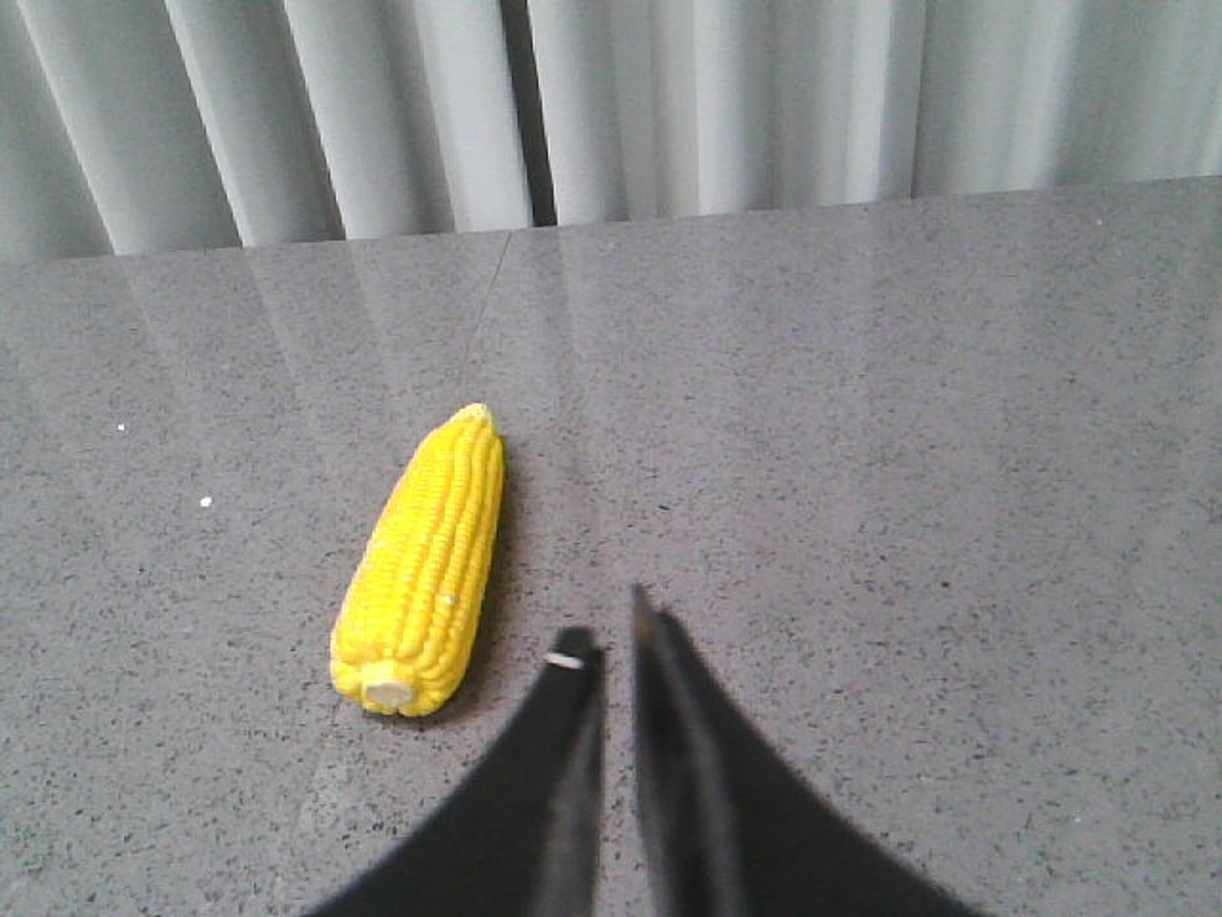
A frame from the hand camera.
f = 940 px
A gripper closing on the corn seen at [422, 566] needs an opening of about 4.8 cm.
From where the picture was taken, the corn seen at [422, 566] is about 35.1 cm away.
